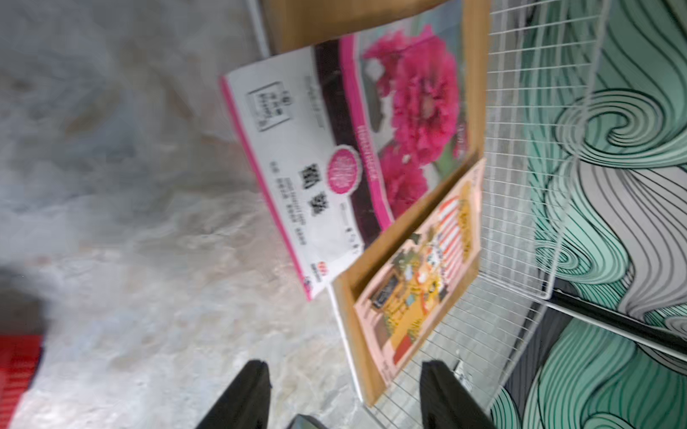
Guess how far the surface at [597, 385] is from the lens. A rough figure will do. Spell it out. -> Fifty-nine centimetres.
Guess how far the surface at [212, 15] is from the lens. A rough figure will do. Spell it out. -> Eleven centimetres.
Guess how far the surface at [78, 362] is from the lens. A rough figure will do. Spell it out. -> Eleven centimetres.
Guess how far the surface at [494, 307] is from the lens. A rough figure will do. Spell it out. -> Forty-seven centimetres.
